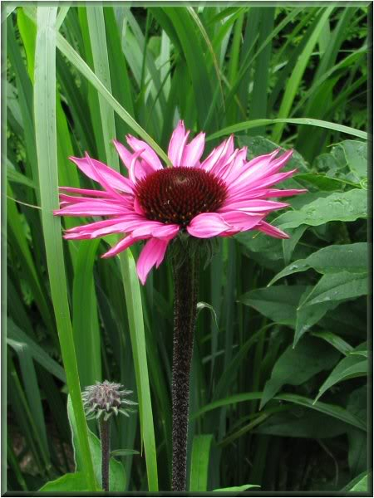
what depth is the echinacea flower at Roughly 40.3 centimeters from the viewpoint.
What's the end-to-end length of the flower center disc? It measures roughly 3.5 centimeters.
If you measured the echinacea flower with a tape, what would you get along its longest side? around 9.6 centimeters
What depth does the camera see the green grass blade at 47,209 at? I'd estimate 38.8 centimeters.
